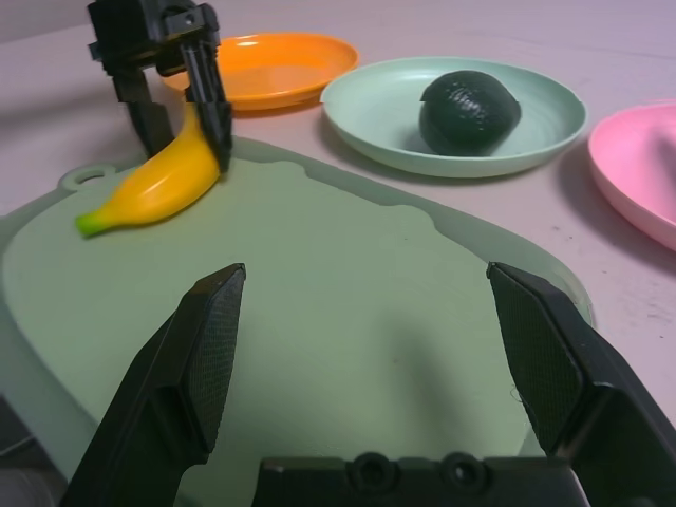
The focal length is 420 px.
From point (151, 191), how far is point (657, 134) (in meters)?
0.343

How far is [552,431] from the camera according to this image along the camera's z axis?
3.38 inches

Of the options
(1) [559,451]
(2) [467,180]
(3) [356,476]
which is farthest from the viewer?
(2) [467,180]

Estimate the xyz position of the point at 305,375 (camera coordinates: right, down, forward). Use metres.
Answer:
(-0.010, 0.049, 0.165)

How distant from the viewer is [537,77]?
32.8cm

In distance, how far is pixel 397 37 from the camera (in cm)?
49.7

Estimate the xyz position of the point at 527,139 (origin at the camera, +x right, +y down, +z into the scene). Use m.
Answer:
(0.141, -0.081, 0.297)

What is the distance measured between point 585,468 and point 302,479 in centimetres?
5.9

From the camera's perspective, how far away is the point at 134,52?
0.250 metres

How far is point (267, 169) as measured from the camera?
0.280 m

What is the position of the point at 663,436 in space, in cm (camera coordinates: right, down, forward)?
(5.3, 2.9, 6.5)

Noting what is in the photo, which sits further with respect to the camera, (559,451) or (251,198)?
(251,198)

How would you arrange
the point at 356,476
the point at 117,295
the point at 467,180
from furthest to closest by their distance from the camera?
the point at 467,180
the point at 117,295
the point at 356,476

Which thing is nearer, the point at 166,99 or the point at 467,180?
the point at 467,180

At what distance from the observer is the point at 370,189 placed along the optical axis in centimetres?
26.0

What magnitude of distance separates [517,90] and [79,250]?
1.108 ft

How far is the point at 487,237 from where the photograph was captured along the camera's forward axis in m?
0.224

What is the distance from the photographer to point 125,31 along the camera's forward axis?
24.0 centimetres

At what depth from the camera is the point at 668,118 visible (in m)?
0.299

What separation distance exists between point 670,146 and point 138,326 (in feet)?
1.153

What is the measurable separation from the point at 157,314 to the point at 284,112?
0.224 m

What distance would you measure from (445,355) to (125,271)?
0.159 m

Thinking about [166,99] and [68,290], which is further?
[166,99]
